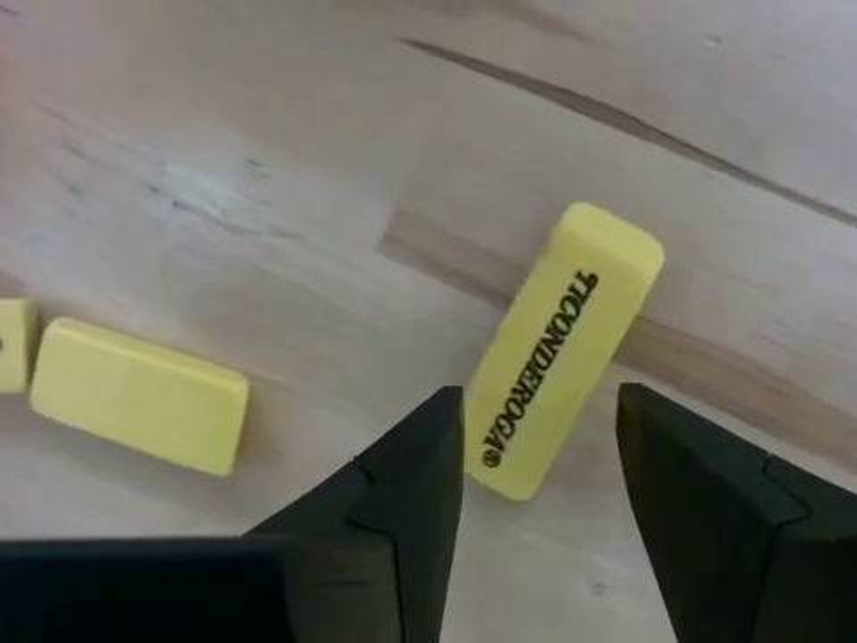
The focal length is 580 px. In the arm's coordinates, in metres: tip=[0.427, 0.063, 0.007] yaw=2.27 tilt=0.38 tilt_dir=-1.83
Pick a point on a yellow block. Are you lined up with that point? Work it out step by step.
Yellow block: pixel (577, 304)
Going straight down, the gripper lands at: (555, 410)
Gap right in the image ≈ 0.004 m
Gap up in the image ≈ 0.020 m
Image right, in the arm's axes = (cos(yaw), sin(yaw)) = (cos(2.27), sin(2.27)) = (-0.644, 0.765)
Image up, in the arm's axes = (-sin(yaw), cos(yaw)) = (-0.765, -0.644)
Move = gap right × image right + gap up × image up = 0.004 × (-0.644, 0.765) + 0.020 × (-0.765, -0.644) = (-0.018, -0.010) m
Goal = tip + move = (0.427, 0.063) + (-0.018, -0.010) = (0.409, 0.053) m
Distance to move = √((-0.018)² + (-0.010)²) = 0.021 m
Lined up (within 0.02 m)? 0.021 ≥ 0.02, so no
